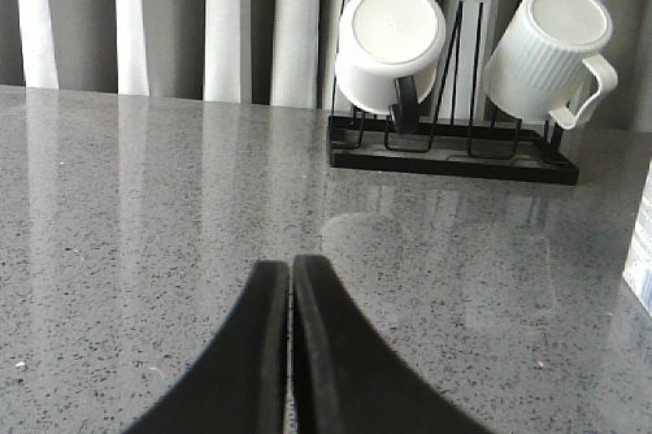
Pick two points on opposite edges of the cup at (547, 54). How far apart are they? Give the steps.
True size ≈ 9.9 cm
Endpoints: (505, 30), (612, 90)
Size in pixels = √((612 - 505)² + (90 - 30)²) = 123 px
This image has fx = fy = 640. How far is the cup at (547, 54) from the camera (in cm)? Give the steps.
Distance = focal length · true size / size in pixels = 640 · 9.9 / 123 = 51.5 cm
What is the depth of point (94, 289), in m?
0.365
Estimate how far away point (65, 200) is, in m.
0.477
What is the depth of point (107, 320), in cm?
33.8
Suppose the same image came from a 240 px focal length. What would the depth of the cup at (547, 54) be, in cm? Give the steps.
Distance = focal length · true size / size in pixels = 240 · 9.9 / 123 = 19.3 cm
